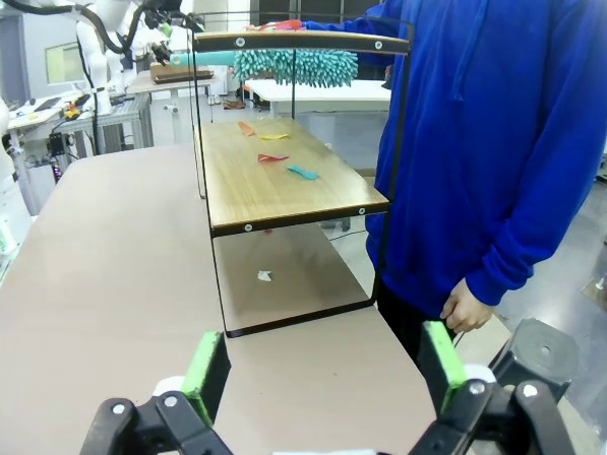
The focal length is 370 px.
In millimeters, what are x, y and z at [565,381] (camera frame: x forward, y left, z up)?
(792, -755, -443)

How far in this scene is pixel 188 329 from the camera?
44.8cm

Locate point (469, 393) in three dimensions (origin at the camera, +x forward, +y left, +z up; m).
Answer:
(0.088, -0.047, -0.047)

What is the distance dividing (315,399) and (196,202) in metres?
0.51

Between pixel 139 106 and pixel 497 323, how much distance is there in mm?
2496

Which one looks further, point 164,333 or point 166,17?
point 166,17

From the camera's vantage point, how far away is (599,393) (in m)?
1.10

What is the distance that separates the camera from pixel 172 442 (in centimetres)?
8.9

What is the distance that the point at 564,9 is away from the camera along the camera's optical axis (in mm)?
294

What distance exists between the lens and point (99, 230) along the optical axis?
64.5cm

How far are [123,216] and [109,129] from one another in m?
2.11

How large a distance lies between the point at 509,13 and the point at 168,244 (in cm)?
62.9

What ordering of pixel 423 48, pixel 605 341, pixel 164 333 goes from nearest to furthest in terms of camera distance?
pixel 164 333 < pixel 423 48 < pixel 605 341

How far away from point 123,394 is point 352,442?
0.26 meters

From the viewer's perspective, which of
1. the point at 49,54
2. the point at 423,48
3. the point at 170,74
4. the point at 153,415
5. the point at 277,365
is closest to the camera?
the point at 153,415

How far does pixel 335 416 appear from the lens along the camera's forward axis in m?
0.35

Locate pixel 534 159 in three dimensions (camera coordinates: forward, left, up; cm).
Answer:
(40.2, -29.8, 8.8)

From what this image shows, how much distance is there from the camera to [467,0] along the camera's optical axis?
1.263ft

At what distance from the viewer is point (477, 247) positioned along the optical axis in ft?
1.70

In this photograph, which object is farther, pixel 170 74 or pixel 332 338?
pixel 170 74

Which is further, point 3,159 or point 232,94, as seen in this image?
point 232,94

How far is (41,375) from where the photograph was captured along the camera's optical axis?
1.152ft

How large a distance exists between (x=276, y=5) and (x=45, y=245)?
24.220ft
